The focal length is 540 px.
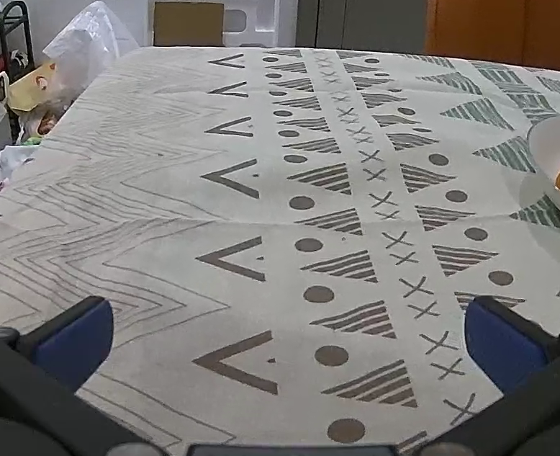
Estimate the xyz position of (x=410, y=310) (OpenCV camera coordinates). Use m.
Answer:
(0.078, 0.051, 0.315)

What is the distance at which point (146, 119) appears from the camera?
48.6 centimetres

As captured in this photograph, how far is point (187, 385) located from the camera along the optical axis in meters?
0.263

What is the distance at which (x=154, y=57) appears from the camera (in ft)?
1.991

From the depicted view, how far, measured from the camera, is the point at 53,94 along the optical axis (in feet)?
5.430

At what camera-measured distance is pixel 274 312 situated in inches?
12.15

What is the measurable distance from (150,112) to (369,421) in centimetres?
36.1

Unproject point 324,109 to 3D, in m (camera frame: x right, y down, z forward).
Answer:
(0.044, -0.116, 0.514)

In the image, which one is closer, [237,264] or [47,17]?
[237,264]

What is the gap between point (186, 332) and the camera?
11.44 inches

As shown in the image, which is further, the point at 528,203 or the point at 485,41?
the point at 485,41

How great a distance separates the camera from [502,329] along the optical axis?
118 millimetres

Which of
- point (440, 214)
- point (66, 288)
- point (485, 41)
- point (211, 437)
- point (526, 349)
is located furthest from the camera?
point (485, 41)

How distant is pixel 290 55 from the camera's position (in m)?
0.625

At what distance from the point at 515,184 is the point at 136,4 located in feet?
5.382

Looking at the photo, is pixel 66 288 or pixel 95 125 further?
pixel 95 125

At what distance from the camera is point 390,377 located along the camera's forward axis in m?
0.275

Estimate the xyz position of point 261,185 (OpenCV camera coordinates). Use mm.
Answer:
(-14, -32, 402)

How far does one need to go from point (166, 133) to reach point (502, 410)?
0.429 metres

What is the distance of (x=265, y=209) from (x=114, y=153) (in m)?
0.142

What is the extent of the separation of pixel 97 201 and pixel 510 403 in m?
0.353

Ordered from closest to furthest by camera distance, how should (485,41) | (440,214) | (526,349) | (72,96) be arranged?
(526,349), (440,214), (485,41), (72,96)

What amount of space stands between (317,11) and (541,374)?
183.3cm
